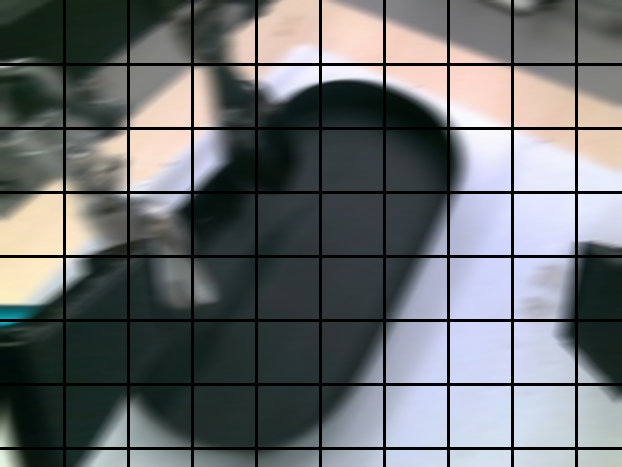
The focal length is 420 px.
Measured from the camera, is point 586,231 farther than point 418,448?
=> Yes.
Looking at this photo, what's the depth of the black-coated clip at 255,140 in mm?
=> Estimated at 253 mm.
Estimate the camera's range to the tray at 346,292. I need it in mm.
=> 285 mm or so.
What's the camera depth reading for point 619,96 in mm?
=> About 1386 mm from the camera.
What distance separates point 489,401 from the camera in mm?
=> Roughly 250 mm from the viewpoint.
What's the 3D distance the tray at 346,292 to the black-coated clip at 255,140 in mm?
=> It's about 115 mm.
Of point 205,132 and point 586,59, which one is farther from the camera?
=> I'd go with point 586,59.
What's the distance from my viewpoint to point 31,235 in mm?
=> Approximately 323 mm.
